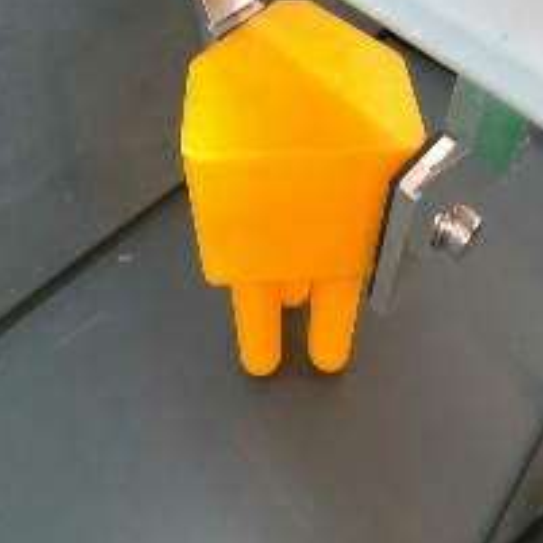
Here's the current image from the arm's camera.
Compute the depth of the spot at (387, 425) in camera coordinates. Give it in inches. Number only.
7.1
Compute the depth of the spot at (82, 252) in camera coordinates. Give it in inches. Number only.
9.1
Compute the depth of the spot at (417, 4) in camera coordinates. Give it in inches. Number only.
2.8
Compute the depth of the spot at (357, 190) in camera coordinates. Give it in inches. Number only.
4.7
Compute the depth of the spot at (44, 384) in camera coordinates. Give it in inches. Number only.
8.0
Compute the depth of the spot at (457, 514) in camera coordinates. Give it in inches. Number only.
6.3
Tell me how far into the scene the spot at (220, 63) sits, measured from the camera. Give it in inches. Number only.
5.3
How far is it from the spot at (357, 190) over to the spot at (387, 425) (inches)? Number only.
3.7
